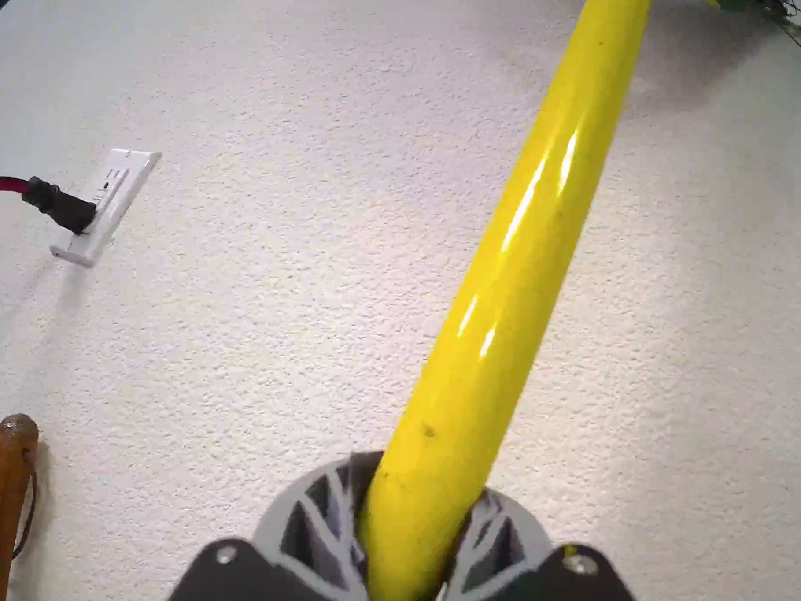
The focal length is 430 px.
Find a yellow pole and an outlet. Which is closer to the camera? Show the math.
Yellow pole: pixel (431, 474), depth ≈ 8.5 cm
Outlet: pixel (110, 188), depth ≈ 33.0 cm
Compare the depths: 8.5 < 33.0
Answer: yellow pole
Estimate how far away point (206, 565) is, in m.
0.069
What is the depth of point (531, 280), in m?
0.090
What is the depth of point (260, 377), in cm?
25.3
